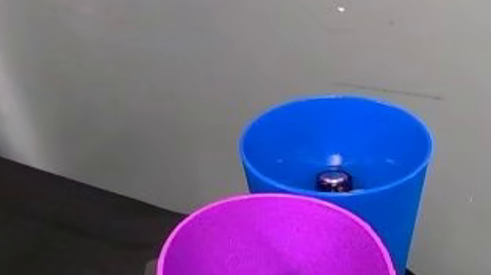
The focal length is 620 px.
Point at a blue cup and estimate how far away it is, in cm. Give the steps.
Location: (308, 142)
Edges: (264, 113), (417, 203)
Size in pixels = √((417 − 264)² + (203 − 113)²) = 178 px
Real size ≈ 6.4 cm
Distance = focal length × real size / size in pixels = 620 × 6.4 / 178 = 22.3 cm
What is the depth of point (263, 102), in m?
0.75
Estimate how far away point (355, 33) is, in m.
0.64
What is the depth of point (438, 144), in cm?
65.8
